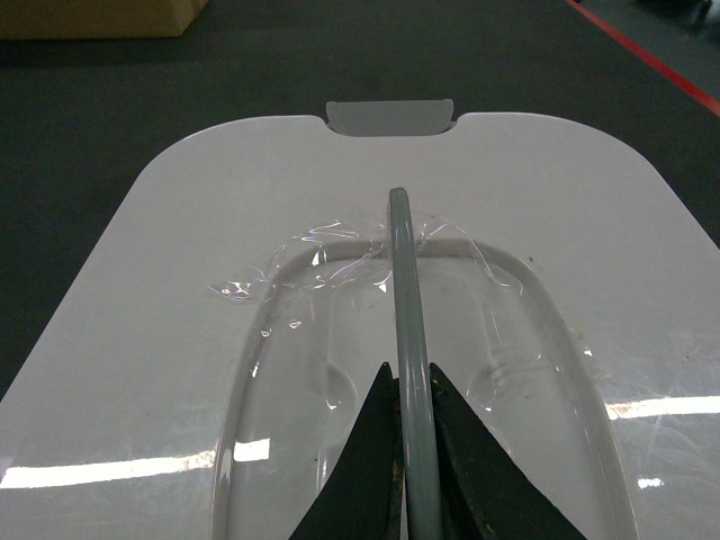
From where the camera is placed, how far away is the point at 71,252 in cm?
43.2

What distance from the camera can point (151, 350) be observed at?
12.9 cm

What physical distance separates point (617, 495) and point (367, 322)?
3.27 inches

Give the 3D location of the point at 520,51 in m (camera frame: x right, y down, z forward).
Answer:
(0.282, -0.421, 0.826)

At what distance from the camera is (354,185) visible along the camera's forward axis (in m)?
0.192

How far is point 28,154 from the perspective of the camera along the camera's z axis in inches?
22.33

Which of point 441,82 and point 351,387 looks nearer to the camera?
point 351,387

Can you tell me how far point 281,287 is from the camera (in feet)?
0.492

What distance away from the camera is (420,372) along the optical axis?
0.081m

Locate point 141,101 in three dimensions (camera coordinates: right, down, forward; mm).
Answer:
(-340, -267, 676)

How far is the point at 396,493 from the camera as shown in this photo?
6.7 cm

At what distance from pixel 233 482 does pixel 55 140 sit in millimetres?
658

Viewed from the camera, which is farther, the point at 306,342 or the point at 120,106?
the point at 120,106

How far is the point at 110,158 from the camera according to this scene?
561 millimetres

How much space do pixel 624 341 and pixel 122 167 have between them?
1.897ft

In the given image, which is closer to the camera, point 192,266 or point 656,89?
point 192,266

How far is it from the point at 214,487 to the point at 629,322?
0.128 metres
